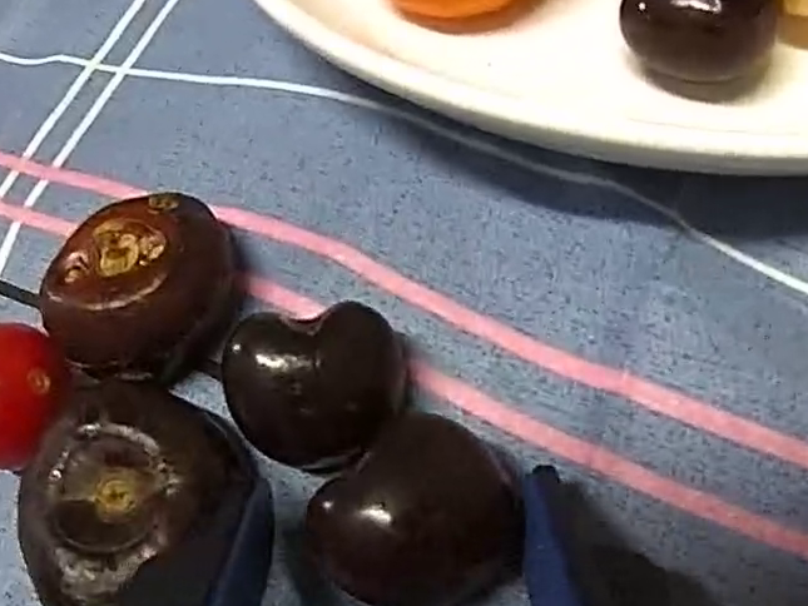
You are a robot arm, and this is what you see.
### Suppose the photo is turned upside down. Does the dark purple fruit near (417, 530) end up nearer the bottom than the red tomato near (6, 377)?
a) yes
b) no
b) no

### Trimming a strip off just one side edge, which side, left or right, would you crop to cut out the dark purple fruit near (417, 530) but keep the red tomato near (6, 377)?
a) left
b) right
b) right

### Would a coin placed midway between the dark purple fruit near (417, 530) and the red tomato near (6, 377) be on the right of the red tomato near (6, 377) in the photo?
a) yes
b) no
a) yes

